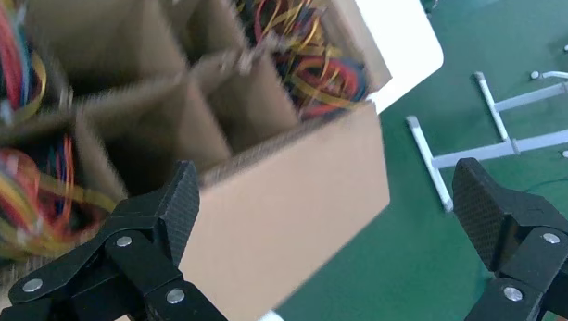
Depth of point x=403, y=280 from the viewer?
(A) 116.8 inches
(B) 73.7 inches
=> (B) 73.7 inches
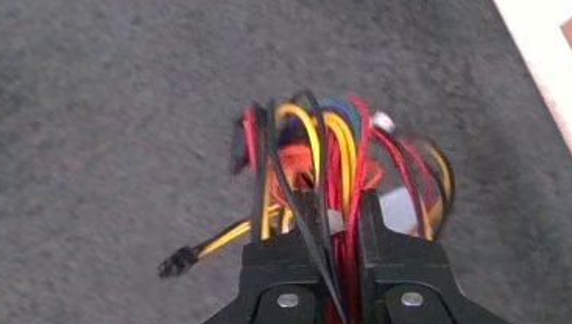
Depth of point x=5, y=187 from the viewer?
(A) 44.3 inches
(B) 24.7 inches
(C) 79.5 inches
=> (B) 24.7 inches
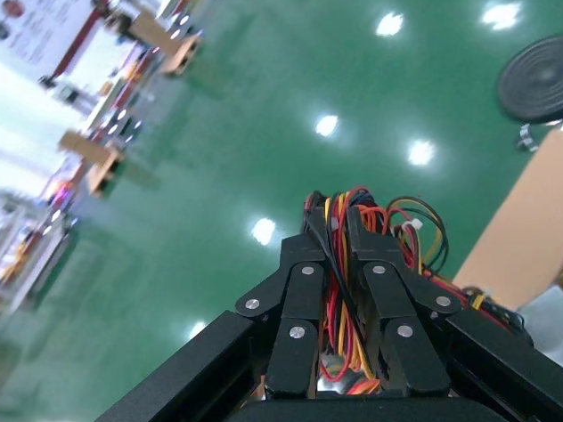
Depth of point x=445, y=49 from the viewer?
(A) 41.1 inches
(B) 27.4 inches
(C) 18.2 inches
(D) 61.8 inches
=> (D) 61.8 inches
